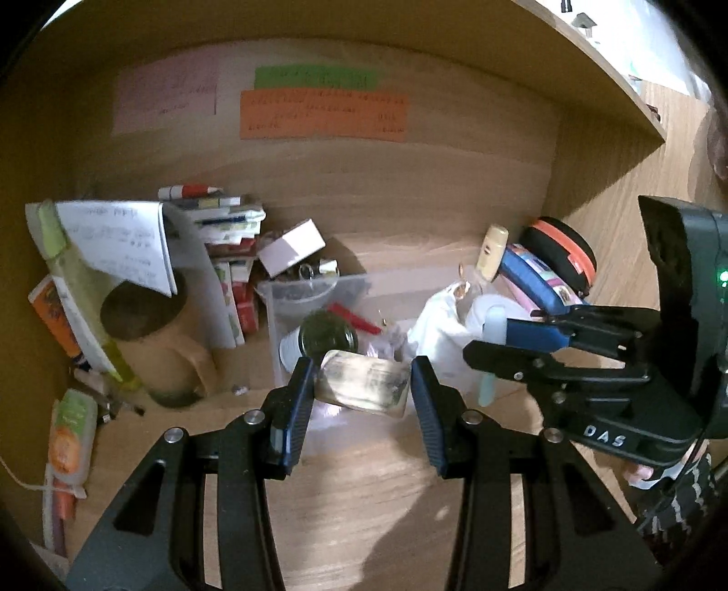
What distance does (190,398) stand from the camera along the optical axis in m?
0.22

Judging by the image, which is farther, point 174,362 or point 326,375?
point 174,362

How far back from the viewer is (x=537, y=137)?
1.167 ft

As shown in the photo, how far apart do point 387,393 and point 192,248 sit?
19.3cm

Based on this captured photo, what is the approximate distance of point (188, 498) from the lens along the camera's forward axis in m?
0.04

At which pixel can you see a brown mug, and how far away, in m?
(150, 337), 0.162 m

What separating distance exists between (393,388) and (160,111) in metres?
0.36

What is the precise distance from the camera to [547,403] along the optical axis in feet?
0.32

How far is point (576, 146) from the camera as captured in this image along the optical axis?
33.2 cm

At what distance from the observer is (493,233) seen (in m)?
0.40

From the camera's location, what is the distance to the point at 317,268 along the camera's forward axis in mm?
333

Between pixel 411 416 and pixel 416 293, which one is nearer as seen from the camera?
pixel 411 416

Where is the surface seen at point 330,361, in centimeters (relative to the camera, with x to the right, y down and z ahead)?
(-1.5, 3.0, 12.2)

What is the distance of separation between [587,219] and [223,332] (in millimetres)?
567

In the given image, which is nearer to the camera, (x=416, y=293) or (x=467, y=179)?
(x=416, y=293)

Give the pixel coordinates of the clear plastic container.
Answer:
(273, 314)

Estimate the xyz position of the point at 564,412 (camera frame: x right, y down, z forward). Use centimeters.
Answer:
(8.3, 4.9, 8.5)

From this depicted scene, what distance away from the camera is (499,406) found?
258mm

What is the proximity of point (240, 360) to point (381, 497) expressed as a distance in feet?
0.66

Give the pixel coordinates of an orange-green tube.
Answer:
[73, 437]

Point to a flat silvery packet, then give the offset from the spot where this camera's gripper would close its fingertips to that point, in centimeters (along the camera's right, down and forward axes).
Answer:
[362, 384], offset (0.0, 0.4, -1.7)
